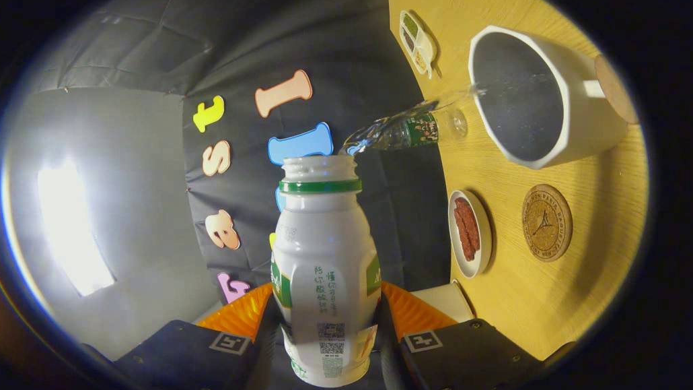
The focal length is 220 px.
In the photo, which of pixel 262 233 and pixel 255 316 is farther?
pixel 262 233

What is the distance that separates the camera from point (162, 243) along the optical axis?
987 mm

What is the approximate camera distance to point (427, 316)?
0.278 feet

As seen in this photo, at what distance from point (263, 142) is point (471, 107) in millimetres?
747

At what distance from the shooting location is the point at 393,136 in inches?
14.65

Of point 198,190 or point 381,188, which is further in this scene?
point 198,190

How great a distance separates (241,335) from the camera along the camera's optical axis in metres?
0.06

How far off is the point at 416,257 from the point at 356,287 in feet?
2.26

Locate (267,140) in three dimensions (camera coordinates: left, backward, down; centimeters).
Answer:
(30.7, -80.2, -24.6)

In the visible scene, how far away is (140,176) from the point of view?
2.843 feet

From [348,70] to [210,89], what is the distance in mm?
693

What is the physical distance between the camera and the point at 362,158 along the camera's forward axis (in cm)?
72.0

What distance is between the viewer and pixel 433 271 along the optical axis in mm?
693

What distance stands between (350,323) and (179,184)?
4.822 ft

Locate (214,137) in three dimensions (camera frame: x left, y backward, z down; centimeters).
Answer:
(61.0, -86.8, -31.3)

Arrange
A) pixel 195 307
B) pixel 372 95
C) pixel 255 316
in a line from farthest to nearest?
pixel 195 307
pixel 372 95
pixel 255 316

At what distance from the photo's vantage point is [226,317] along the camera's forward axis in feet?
0.26

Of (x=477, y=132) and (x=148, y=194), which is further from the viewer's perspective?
(x=148, y=194)

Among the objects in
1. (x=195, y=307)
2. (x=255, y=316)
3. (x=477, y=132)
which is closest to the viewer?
(x=255, y=316)

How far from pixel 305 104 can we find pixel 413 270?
0.78m

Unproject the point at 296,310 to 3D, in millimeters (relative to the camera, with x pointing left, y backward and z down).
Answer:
(23, -89, 62)

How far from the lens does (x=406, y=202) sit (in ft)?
2.29

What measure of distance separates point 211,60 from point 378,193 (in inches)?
40.95
